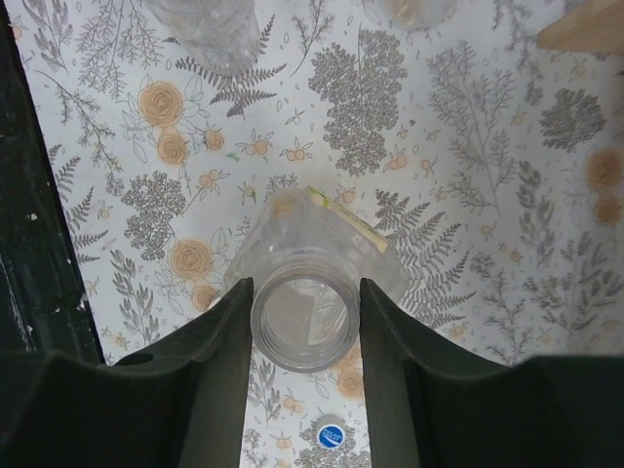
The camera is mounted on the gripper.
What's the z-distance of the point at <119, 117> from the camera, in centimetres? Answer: approx. 34.9 cm
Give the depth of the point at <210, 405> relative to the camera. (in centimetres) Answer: approx. 8.1 cm
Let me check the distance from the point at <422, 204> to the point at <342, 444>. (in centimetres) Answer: approx. 26.5 cm
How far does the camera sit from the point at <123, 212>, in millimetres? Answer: approx. 362 mm
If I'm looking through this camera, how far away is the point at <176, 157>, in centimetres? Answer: approx. 35.6 cm
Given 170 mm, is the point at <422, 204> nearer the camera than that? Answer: no
